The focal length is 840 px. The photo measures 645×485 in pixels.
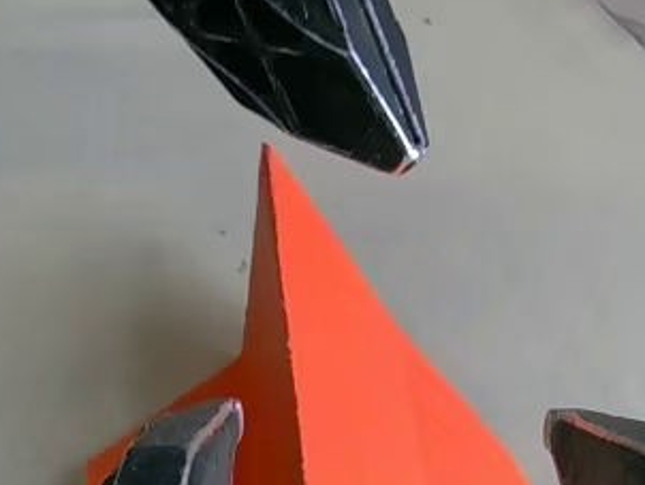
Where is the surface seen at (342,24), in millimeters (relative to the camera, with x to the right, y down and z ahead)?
(3, -32, 126)

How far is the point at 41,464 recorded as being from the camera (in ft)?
0.591

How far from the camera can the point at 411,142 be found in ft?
0.422

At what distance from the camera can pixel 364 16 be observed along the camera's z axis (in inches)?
5.05

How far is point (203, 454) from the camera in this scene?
80mm

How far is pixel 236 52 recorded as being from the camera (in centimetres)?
13.4

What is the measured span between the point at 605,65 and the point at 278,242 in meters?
0.240

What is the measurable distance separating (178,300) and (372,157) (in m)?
0.103

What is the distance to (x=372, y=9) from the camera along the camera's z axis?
0.129 m

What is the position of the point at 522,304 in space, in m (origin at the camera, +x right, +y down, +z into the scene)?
(0.058, 0.018, 0.240)

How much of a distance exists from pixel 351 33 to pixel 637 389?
147mm

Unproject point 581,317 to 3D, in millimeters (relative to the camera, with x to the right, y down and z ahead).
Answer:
(76, 22, 241)

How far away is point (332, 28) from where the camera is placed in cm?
12.6

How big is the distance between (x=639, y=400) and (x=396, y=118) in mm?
135

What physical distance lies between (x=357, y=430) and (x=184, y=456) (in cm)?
5.7

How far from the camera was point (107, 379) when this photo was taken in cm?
19.8

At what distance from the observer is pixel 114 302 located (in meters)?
0.215
